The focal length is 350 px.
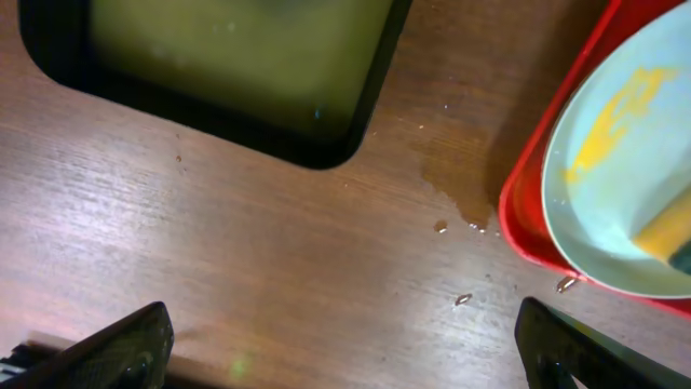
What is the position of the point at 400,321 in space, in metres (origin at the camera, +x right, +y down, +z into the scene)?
(0.044, 0.103, 0.286)

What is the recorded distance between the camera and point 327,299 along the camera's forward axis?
0.283 meters

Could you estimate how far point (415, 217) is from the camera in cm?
25.0

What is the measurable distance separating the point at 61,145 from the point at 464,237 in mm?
297

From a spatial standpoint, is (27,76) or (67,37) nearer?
(67,37)

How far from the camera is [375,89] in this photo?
186mm

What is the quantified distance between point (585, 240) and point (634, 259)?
0.036 meters

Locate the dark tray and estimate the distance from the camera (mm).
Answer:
(227,65), 217 mm

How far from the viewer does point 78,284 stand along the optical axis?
29.5 cm

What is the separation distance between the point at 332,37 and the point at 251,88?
59 millimetres

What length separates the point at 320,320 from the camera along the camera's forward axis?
29.1cm

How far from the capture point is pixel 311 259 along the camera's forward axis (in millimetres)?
270

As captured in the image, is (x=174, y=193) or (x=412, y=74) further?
(x=174, y=193)

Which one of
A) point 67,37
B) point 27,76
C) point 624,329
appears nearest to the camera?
point 67,37

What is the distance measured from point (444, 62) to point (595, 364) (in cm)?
18.3

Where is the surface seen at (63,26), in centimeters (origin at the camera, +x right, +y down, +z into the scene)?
(-16.0, -9.6, 19.6)

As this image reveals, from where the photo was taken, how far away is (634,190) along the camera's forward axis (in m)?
0.229

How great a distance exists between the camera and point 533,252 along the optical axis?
0.779 ft
